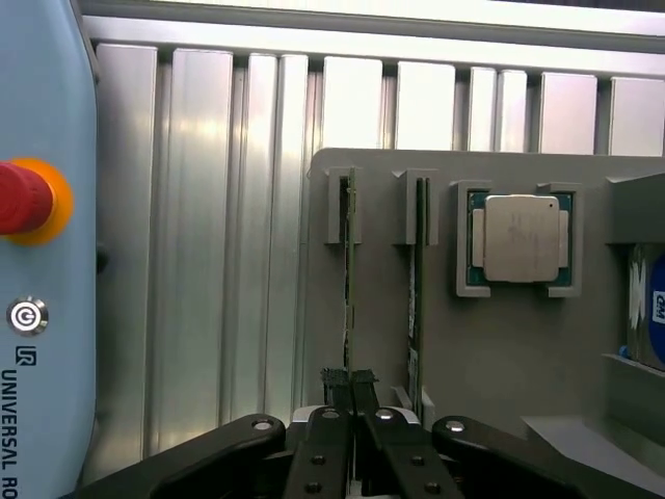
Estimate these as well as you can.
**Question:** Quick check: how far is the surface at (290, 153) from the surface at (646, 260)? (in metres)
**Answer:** Roughly 0.188 m in a straight line.

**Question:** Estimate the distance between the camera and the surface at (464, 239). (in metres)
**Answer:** It's about 0.203 m away.

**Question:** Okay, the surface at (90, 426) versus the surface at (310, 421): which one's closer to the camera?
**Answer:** The surface at (310, 421) is nearer.

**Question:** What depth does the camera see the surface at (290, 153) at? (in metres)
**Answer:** Somewhere near 0.218 m.

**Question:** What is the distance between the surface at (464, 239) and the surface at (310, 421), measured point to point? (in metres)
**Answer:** Best guess: 0.131 m.

